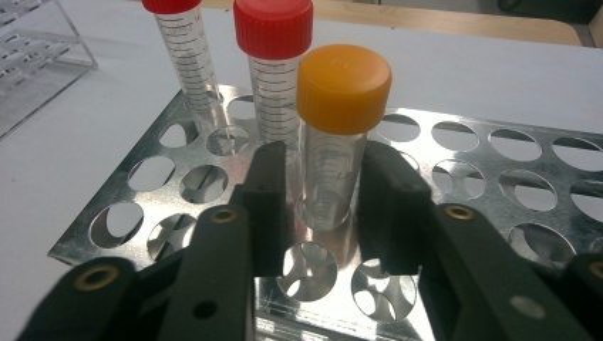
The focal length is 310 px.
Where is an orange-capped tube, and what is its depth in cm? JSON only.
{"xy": [340, 134], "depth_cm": 7.1}
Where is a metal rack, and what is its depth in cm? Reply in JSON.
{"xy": [491, 171], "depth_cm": 10.6}
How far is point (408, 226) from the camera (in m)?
0.08
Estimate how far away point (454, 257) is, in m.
0.06
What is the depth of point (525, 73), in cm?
27.3
